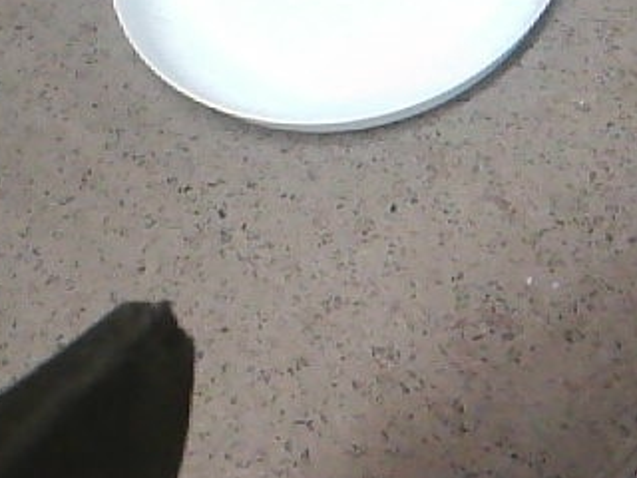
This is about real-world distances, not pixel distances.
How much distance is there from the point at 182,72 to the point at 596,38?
155mm

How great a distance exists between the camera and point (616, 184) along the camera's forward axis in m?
0.32

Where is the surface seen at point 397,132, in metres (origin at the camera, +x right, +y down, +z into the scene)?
(0.028, -0.039, 0.352)

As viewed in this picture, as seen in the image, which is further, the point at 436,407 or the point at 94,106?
the point at 94,106

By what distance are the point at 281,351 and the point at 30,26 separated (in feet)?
0.61

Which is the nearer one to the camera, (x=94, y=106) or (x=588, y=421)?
(x=588, y=421)

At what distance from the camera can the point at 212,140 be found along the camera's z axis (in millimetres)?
368

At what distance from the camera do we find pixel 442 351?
12.32 inches

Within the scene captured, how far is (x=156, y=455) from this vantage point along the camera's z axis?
113 millimetres

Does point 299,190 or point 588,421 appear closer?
point 588,421

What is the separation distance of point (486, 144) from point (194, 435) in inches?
5.42

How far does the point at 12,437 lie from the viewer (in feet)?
0.28

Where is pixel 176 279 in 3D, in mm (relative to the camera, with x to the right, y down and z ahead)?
(-48, 14, 345)

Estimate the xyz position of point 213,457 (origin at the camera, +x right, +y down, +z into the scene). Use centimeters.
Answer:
(-3.2, 6.7, 31.5)

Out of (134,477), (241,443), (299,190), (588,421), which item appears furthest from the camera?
(299,190)

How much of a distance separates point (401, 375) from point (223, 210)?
0.295 ft

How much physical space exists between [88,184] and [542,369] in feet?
0.59

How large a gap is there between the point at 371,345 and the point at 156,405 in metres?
0.21

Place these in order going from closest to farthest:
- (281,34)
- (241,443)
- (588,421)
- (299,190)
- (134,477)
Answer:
(134,477), (588,421), (241,443), (299,190), (281,34)

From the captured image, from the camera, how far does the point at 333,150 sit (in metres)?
0.35

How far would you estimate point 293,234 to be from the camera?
1.126 ft

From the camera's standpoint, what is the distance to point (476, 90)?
35.2cm

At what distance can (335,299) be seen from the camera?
1.080 feet
